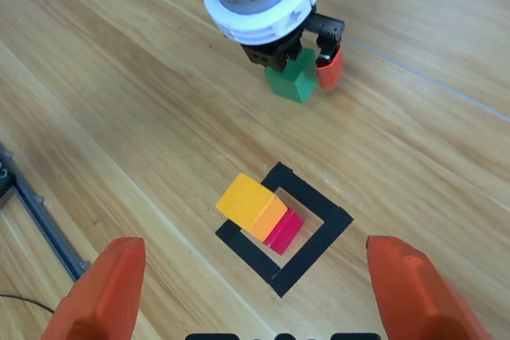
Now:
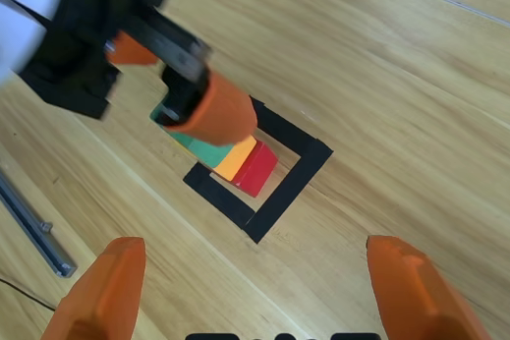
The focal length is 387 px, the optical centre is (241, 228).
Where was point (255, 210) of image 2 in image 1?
[281, 267]
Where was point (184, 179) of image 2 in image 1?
[216, 232]
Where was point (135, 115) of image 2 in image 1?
[173, 169]
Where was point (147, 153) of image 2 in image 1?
[183, 206]
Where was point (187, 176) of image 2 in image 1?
[219, 230]
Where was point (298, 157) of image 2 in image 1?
[321, 222]
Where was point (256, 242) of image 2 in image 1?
[281, 296]
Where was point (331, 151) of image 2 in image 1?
[352, 219]
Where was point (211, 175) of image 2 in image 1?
[242, 231]
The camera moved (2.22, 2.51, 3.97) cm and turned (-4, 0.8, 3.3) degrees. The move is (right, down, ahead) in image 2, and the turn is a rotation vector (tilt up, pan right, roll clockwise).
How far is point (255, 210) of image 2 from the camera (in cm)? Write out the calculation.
In image 1: (281, 267)
Lens distortion: small
With the camera's turn undone = (281, 267) rotated by (4, -0.8, -3.3) degrees = (277, 238)
Shift in y = 238 − 210 = 28 px
Pixels from centre = 238 − 228 = 10 px
Depth = (focal length × move down − pixels from centre × move ahead) ÷ shift = (387 × 2.51 − 10 × 3.97) ÷ 28 = (971.37 − 39.7) ÷ 28 = 931.67 ÷ 28 = 33.3 cm
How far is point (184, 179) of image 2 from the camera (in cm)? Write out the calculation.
In image 1: (216, 232)
Lens distortion: small
With the camera's turn undone = (216, 232) rotated by (4, -0.8, -3.3) degrees = (210, 207)
Shift in y = 207 − 179 = 28 px
Pixels from centre = 207 − 228 = -21 px
Depth = (focal length × move down − pixels from centre × move ahead) ÷ shift = (387 × 2.51 − (-21) × 3.97) ÷ 28 = (971.37 − (-83.37)) ÷ 28 = 1054.74 ÷ 28 = 37.7 cm
